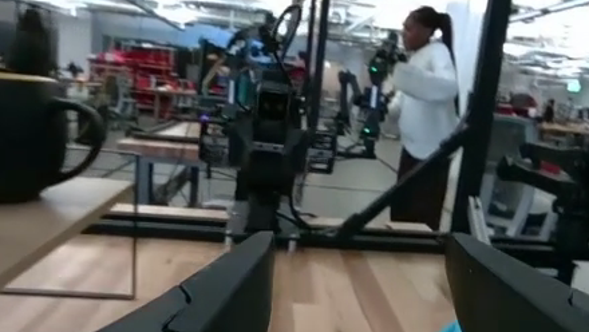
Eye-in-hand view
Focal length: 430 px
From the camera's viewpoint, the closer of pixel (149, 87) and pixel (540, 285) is pixel (540, 285).
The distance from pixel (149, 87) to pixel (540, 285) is 545 cm.
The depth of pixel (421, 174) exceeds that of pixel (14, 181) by 35 cm.
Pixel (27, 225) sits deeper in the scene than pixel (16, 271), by 6 cm.
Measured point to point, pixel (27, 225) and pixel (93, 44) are 542 cm apart.
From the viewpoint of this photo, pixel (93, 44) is 515 cm away.
